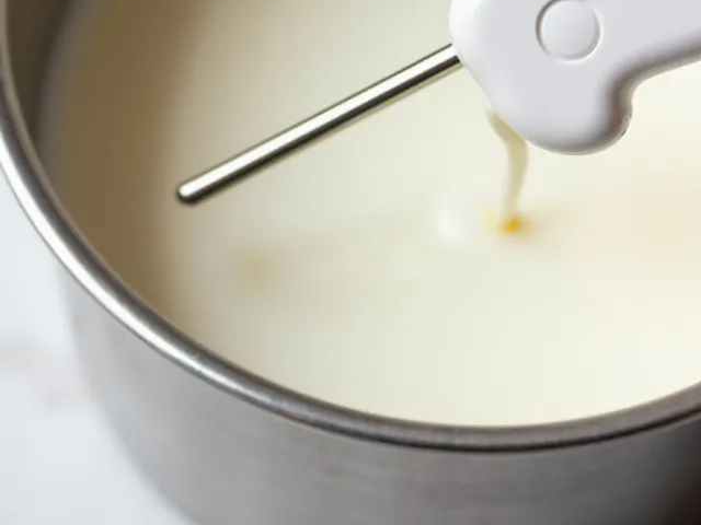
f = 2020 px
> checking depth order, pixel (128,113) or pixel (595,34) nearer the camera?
I'd say pixel (595,34).
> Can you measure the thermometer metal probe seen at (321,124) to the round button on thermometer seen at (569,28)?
My estimate is 71 mm.
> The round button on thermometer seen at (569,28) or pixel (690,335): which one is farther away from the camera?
Pixel (690,335) sits farther back.
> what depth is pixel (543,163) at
Maybe 473 mm.
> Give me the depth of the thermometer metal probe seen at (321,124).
Estimated at 418 mm.
